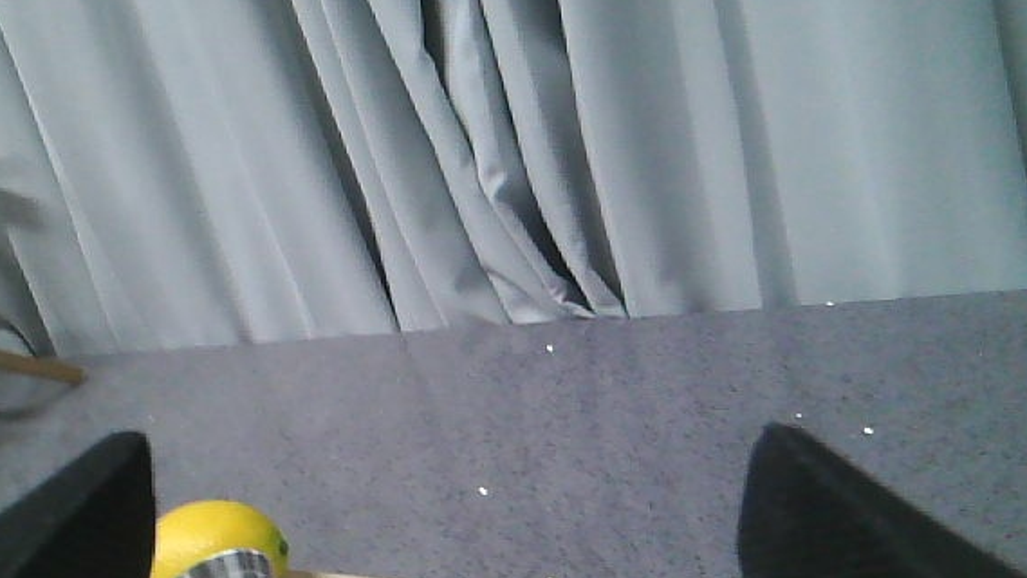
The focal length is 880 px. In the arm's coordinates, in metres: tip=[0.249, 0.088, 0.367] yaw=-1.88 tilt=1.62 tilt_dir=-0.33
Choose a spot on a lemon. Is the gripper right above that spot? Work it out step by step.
Lemon: pixel (199, 530)
Spot straight below the gripper: below the image
Offset right in the image: about -0.200 m
Offset up in the image: about 0.307 m
Image right, in the arm's axes = (cos(yaw), sin(yaw)) = (cos(-1.88), sin(-1.88)) = (-0.304, -0.953)
Image up, in the arm's axes = (-sin(yaw), cos(yaw)) = (0.953, -0.304)
Move = offset right * image right + offset up * image up = -0.200 * (-0.304, -0.953) + 0.307 * (0.953, -0.304) = (0.353, 0.097) m
New position = tip + move = (0.249, 0.088) + (0.353, 0.097) = (0.602, 0.185) m
Distance to move = sqrt(0.353^2 + 0.097^2) = 0.366 m
Lined up (within 0.02 m)? 0.366 >= 0.02, so no
